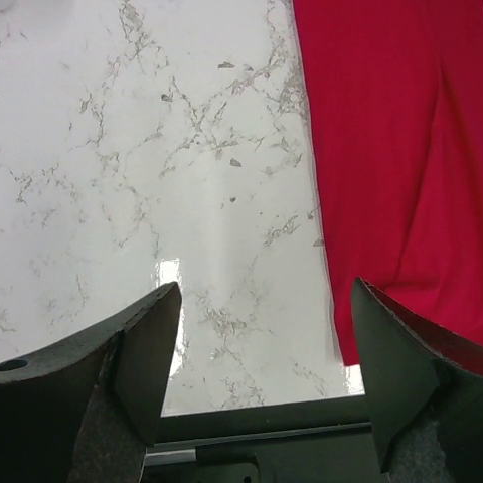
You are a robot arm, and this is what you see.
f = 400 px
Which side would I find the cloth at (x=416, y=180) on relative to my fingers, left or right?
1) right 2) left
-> 1
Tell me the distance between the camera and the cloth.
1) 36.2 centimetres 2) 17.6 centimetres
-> 1
